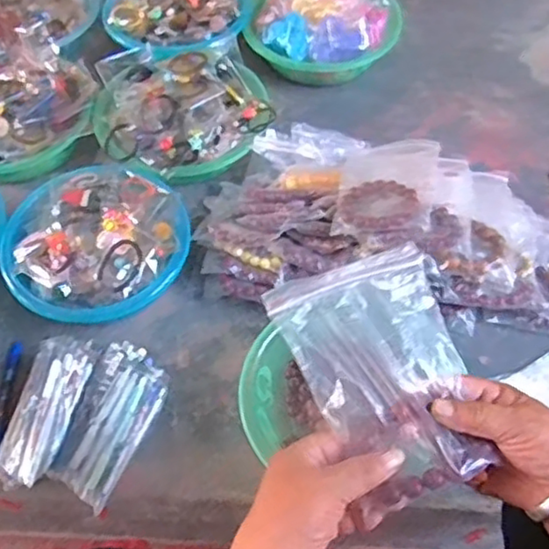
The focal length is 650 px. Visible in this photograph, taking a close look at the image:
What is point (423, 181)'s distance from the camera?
31.12 inches

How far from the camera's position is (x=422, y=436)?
0.42 metres

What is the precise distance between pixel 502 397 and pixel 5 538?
71.0 centimetres

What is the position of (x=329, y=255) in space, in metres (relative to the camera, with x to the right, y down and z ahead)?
(0.066, -0.020, 0.800)

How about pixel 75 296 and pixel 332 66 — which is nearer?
pixel 75 296

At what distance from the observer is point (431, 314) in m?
0.46

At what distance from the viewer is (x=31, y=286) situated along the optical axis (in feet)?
2.45

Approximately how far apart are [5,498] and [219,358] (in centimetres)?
28.5

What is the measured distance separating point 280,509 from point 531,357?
0.51 m

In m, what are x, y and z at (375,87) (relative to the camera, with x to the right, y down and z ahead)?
(0.159, -0.293, 1.064)

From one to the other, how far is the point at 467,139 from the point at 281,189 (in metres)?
0.34

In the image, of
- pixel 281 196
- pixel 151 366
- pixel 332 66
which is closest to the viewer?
pixel 151 366

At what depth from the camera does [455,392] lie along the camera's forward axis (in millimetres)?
444

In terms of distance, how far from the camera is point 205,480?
68.9 centimetres

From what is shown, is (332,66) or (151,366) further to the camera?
(332,66)

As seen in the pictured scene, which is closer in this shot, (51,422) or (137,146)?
(51,422)

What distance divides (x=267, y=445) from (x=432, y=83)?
676 millimetres

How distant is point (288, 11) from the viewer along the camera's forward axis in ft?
3.36

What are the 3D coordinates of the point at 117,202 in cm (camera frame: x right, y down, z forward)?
(-19.6, -8.7, 81.1)

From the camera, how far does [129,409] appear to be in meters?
0.69

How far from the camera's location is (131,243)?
76.0 cm

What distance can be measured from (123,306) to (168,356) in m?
0.08

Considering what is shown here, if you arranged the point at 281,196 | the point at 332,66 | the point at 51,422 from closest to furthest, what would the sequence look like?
the point at 51,422 → the point at 281,196 → the point at 332,66
